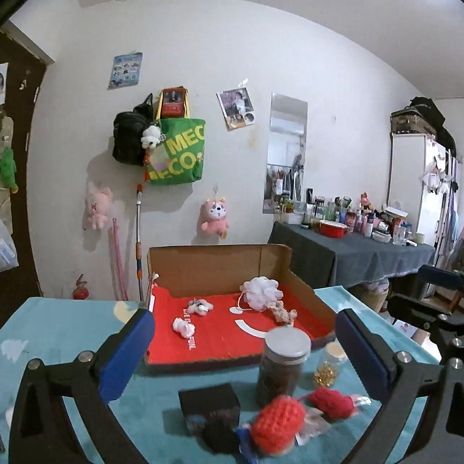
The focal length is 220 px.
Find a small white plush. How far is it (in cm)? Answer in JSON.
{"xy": [200, 306], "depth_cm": 47.9}
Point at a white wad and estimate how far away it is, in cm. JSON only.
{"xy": [182, 326], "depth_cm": 40.3}
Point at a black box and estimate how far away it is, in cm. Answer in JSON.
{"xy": [210, 405], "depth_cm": 20.2}
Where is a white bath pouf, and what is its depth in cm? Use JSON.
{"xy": [262, 292], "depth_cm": 51.9}
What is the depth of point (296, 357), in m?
0.22
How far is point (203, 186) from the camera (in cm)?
133.3
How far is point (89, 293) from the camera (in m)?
1.29
